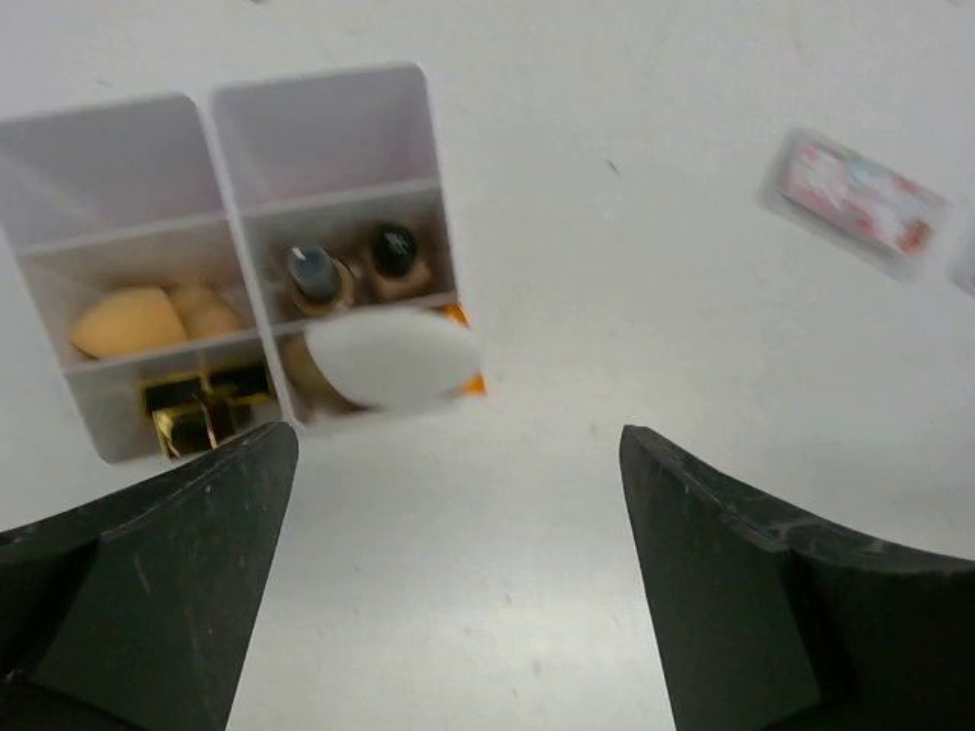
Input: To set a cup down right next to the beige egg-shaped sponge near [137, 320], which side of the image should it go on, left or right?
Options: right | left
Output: left
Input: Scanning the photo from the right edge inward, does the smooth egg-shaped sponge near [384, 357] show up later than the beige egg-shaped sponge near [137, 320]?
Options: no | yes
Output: no
